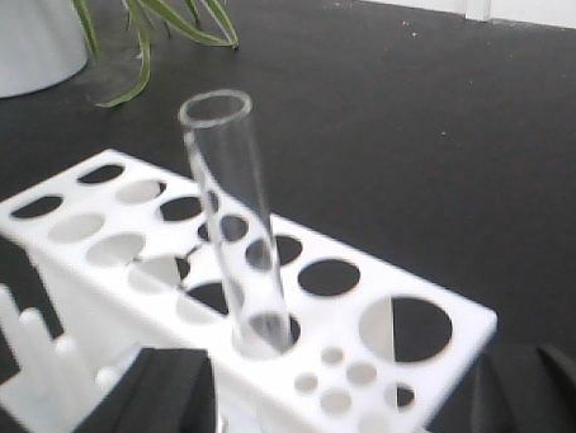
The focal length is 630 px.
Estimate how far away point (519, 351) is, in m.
0.108
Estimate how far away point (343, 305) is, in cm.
22.1
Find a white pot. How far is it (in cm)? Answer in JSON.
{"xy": [8, 27], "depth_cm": 60.9}
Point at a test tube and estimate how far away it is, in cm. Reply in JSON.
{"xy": [217, 117], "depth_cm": 16.7}
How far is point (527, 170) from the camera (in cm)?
46.0
